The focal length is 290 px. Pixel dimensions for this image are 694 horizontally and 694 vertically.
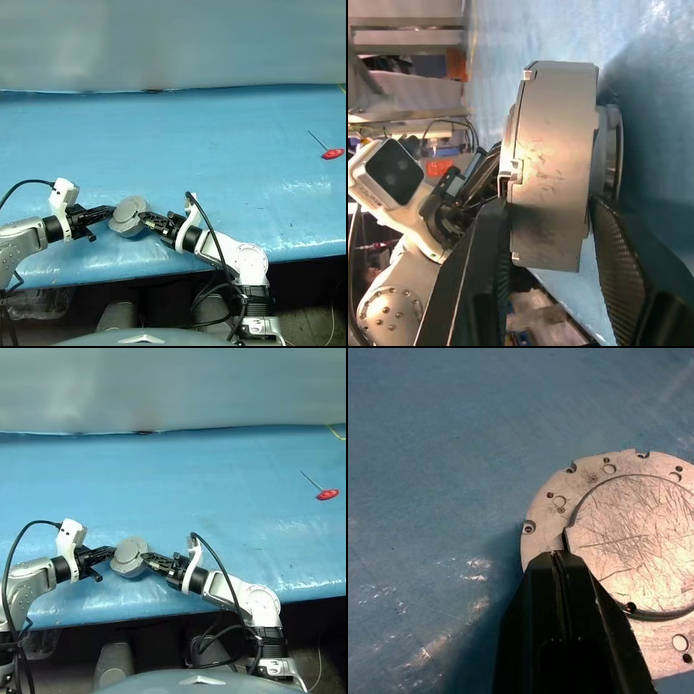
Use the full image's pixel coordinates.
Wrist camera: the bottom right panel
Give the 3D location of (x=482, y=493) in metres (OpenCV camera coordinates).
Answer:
(-0.022, -0.016, 0.164)

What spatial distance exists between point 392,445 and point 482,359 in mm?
120

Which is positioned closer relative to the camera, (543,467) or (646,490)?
(646,490)

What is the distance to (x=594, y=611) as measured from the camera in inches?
2.58

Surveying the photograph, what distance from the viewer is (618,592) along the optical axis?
9.7 centimetres

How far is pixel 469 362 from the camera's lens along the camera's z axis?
0.731 ft

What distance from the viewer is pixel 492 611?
13.2 cm

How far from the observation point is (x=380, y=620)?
0.379 ft

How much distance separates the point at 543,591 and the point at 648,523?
61mm

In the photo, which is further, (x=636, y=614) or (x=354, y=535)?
(x=354, y=535)

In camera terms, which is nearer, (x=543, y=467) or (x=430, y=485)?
(x=430, y=485)

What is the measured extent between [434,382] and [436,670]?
18.0 cm

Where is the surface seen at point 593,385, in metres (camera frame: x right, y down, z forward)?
(0.068, -0.126, 0.264)

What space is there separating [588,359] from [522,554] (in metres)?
0.258

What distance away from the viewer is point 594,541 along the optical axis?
0.106m

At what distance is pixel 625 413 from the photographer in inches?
10.22

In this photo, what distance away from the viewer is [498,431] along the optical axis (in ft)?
0.632
